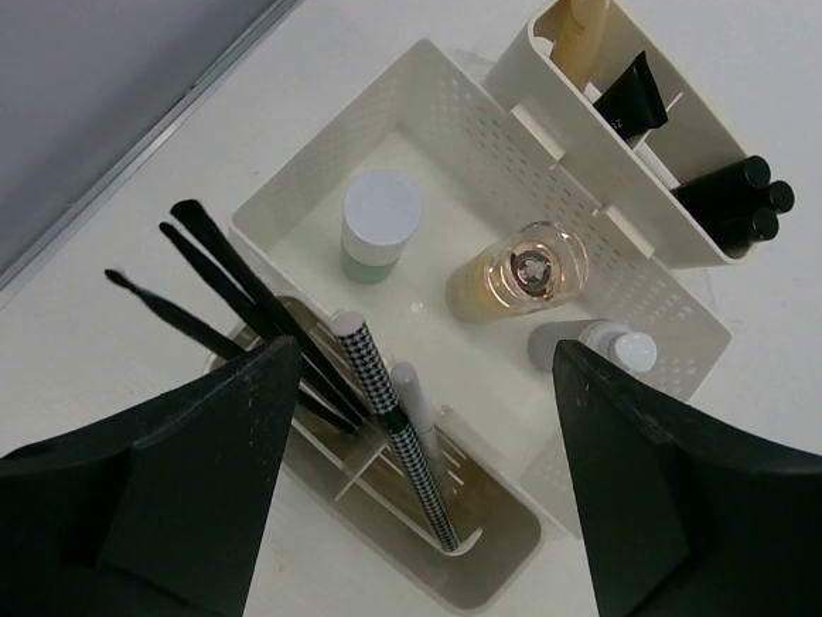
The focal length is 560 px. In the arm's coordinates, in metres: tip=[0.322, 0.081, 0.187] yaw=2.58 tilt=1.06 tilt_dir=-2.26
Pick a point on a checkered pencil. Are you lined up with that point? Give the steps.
Checkered pencil: pixel (403, 433)
Going straight down, the gripper lands at: (373, 362)
Gap right in the image ≈ -0.002 m
Gap up in the image ≈ -0.025 m
Image right, in the arm's axes = (cos(yaw), sin(yaw)) = (cos(2.58), sin(2.58)) = (-0.846, 0.533)
Image up, in the arm's axes = (-sin(yaw), cos(yaw)) = (-0.533, -0.846)
Move = gap right · image right + gap up · image up = -0.002 · (-0.846, 0.533) + (-0.025) · (-0.533, -0.846) = (0.015, 0.020) m
New position = tip + move = (0.322, 0.081) + (0.015, 0.020) = (0.337, 0.101) m
Distance to move = √(0.015² + 0.020²) = 0.025 m
Lined up (within 0.02 m)? 0.025 ≥ 0.02, so no
